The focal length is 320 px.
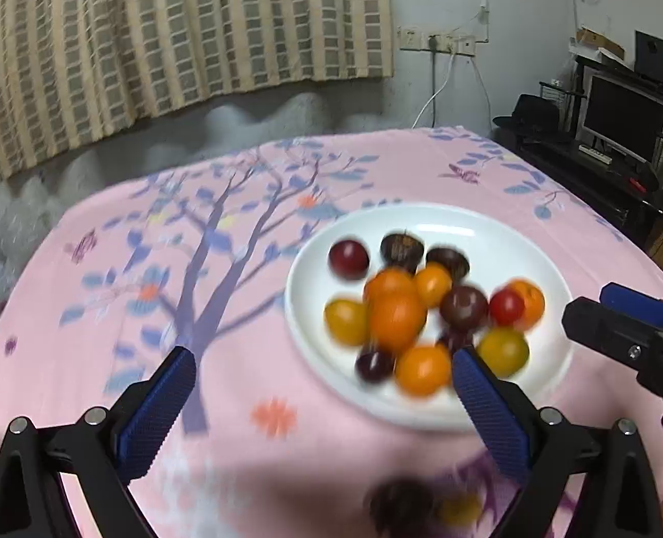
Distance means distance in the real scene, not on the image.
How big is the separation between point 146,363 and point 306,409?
0.15m

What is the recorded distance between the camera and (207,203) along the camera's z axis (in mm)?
425

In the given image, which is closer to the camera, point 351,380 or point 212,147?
point 351,380

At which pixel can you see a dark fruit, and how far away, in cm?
(399, 505), 13.2 cm

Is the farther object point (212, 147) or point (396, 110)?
point (396, 110)

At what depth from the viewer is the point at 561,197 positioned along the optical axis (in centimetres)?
38.4

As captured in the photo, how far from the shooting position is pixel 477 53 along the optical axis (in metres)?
0.94

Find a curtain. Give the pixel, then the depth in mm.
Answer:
(173, 28), 571 mm

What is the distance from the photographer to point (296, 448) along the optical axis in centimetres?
18.3

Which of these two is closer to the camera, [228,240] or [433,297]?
[433,297]

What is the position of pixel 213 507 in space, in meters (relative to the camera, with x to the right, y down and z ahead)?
(-0.074, 0.154, 0.149)

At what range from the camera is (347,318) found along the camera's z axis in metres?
0.22

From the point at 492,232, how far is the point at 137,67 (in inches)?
34.54

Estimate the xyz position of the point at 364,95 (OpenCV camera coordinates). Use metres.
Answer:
(0.117, -0.599, 0.969)

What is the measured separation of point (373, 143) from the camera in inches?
22.74

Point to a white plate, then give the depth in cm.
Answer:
(523, 254), 28.7 cm

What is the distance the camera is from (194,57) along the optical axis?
65.8 cm

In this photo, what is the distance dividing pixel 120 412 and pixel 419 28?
1243 millimetres

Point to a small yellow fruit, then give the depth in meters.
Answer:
[461,510], 0.128 meters

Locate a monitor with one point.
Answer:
[625,115]

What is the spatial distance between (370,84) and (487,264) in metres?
0.91

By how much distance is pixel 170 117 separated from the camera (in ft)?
2.69
